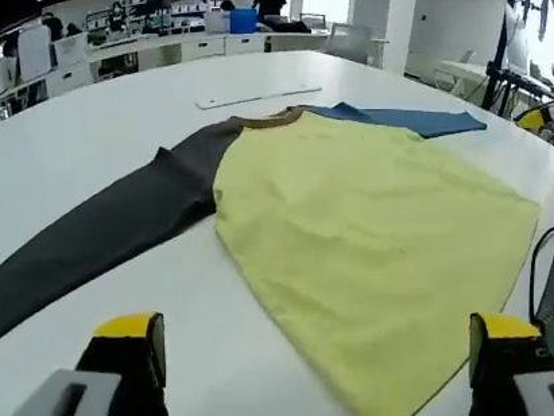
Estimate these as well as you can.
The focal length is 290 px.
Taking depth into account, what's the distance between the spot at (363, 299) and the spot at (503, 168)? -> 36.9 centimetres
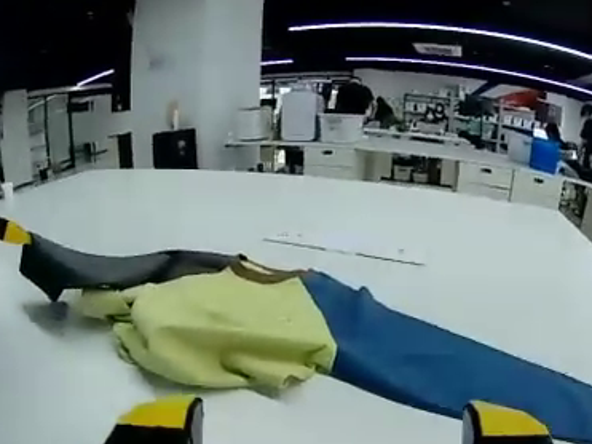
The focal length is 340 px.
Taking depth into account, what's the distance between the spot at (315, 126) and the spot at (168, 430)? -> 258.0 centimetres
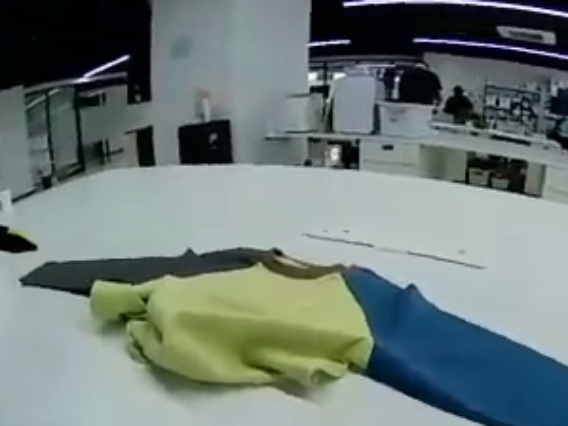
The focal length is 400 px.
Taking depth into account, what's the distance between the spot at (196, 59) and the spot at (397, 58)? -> 422.6 centimetres
